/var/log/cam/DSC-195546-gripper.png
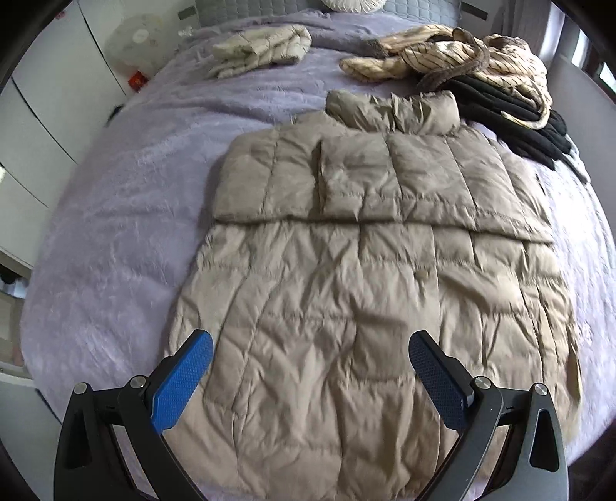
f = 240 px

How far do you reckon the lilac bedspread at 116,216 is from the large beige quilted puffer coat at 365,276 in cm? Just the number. 48.9
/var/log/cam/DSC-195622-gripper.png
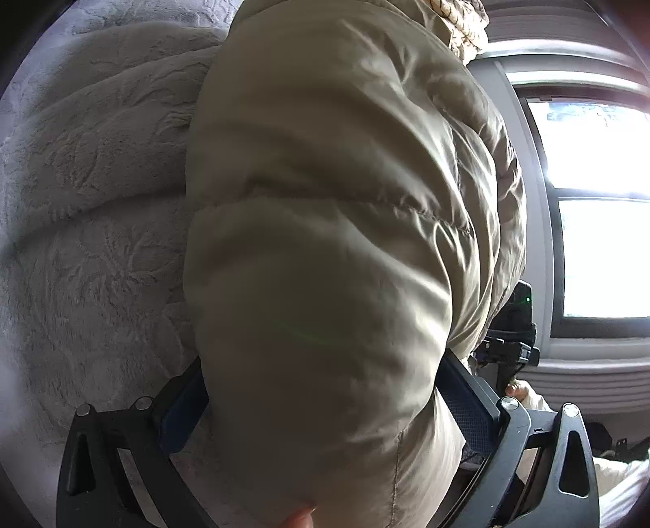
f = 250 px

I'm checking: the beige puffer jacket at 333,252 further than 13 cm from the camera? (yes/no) no
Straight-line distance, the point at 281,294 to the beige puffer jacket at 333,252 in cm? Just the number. 1.8
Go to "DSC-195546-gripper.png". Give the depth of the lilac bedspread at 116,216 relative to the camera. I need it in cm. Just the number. 36.3
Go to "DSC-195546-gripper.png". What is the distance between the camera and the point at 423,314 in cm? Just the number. 21.5
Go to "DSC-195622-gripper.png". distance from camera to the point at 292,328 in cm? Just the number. 6.8
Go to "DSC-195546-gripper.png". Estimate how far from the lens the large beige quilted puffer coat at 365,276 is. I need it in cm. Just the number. 23.8
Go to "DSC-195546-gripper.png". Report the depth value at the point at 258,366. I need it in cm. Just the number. 21.3
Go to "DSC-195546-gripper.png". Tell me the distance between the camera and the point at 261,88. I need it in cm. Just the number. 48.4
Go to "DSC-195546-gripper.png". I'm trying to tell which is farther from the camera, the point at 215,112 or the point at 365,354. point at 215,112
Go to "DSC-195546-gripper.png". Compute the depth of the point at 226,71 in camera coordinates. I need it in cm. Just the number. 55.3
